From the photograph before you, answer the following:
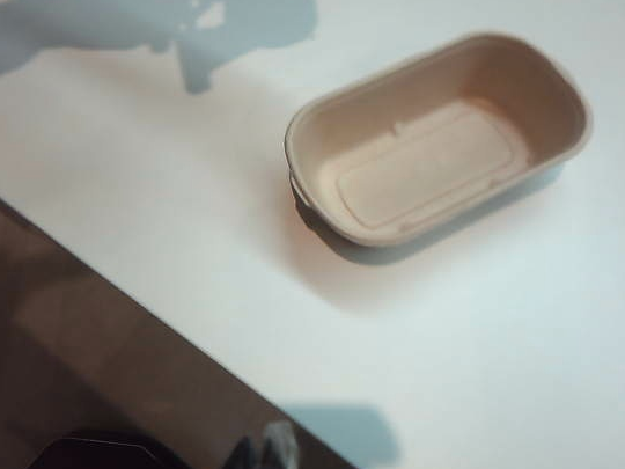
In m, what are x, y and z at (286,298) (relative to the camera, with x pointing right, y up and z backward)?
(-0.017, -0.041, -0.335)

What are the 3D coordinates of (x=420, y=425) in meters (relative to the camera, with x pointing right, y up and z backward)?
(0.062, -0.109, -0.300)

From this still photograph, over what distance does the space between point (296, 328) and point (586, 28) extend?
0.333m

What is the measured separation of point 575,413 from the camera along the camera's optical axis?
300mm

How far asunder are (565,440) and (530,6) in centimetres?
33.5

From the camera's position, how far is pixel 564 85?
0.343m

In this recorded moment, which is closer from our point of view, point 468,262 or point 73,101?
point 468,262

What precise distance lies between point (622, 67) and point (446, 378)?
280mm

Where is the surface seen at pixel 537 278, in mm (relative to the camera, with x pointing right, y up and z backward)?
(143, -28, -336)

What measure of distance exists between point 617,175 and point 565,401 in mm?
163

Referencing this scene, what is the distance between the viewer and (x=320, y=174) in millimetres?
365

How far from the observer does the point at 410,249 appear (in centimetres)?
34.7

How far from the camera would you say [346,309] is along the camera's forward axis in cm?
33.0

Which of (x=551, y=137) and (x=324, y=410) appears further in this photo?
(x=551, y=137)

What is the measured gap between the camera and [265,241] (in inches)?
13.88

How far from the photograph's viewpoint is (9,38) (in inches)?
17.32

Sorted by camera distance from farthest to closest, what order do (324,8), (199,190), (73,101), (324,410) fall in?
1. (324,8)
2. (73,101)
3. (199,190)
4. (324,410)

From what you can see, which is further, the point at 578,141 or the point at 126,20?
the point at 126,20

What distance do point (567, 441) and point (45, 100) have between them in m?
0.428

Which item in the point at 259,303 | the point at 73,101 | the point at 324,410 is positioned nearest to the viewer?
the point at 324,410

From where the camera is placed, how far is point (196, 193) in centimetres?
37.0

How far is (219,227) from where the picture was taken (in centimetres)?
35.8

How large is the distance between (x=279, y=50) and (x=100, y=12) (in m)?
0.160
